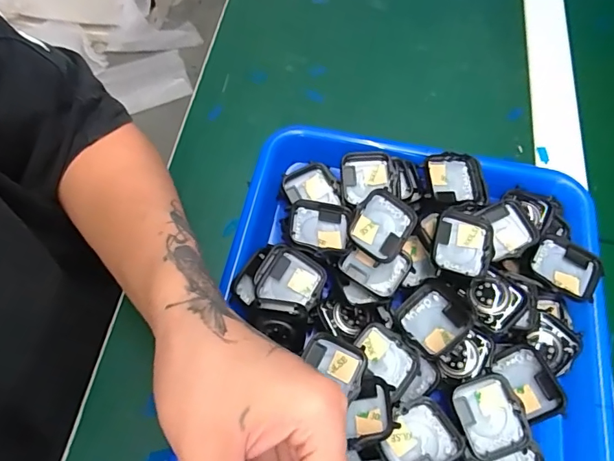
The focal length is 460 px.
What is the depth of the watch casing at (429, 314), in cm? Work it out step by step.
Opposite edges: (411, 294), (459, 342)
Physical size ~ 4.2 cm
Size in pixels = sqrt((459 - 411)**2 + (342 - 294)**2) = 68 px
Distance from the camera = focal length * physical size / size in pixels = 460 * 4.2 / 68 = 28.4 cm
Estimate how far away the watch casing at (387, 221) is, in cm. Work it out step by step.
Opposite edges: (398, 198), (363, 251)
Physical size ~ 4.2 cm
Size in pixels = sqrt((398 - 363)**2 + (251 - 198)**2) = 64 px
Distance from the camera = focal length * physical size / size in pixels = 460 * 4.2 / 64 = 30.2 cm
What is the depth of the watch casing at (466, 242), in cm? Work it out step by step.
Opposite edges: (471, 214), (455, 273)
Physical size ~ 4.1 cm
Size in pixels = sqrt((471 - 455)**2 + (273 - 214)**2) = 61 px
Distance from the camera = focal length * physical size / size in pixels = 460 * 4.1 / 61 = 30.9 cm
